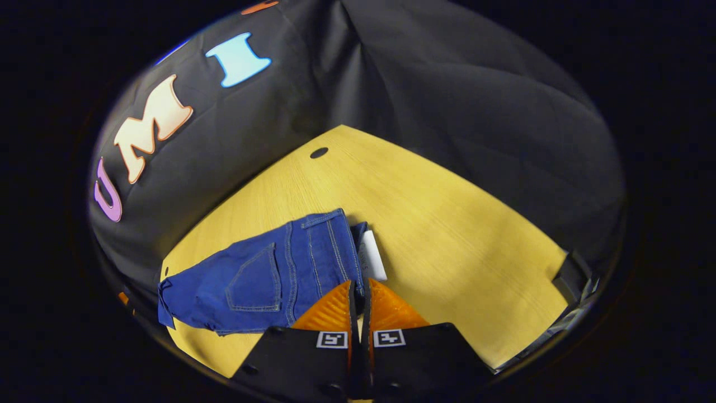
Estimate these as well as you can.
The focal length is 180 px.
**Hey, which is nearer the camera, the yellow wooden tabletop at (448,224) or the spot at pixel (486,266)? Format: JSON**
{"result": "spot at pixel (486,266)"}

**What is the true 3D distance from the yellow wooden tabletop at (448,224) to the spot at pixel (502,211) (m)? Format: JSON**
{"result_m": 0.084}

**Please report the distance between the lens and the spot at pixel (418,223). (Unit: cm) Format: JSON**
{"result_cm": 21.3}

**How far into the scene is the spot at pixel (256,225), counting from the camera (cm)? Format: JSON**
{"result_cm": 32.6}

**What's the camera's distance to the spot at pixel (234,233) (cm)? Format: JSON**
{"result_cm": 33.5}

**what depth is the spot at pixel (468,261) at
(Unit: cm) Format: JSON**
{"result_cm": 15.7}

